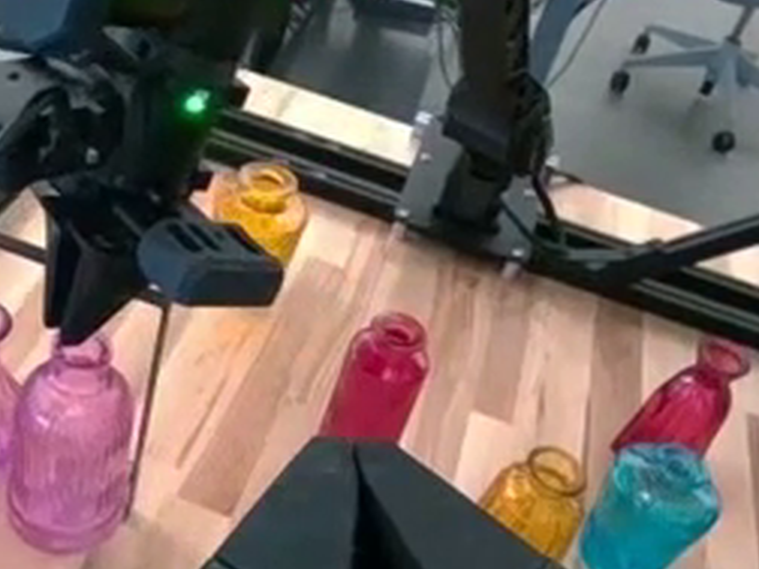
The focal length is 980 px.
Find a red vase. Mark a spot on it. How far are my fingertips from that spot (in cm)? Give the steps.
Where the fingertips would meet: at (361, 482), depth ≈ 11.0 cm
Red vase: at (381, 374), depth ≈ 58.5 cm
Forward = object depth - fingertip depth = 58.5 - 11.0 = 47.5 cm
Right of the fingertips ≈ 5.6 cm
Down from the fingertips ≈ 1.9 cm
Total distance = √(forward² + right² + down²) = √(47.5² + 5.6² + 1.9²) = 47.9 cm
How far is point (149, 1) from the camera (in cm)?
35.0
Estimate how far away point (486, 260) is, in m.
0.89
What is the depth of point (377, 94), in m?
2.73
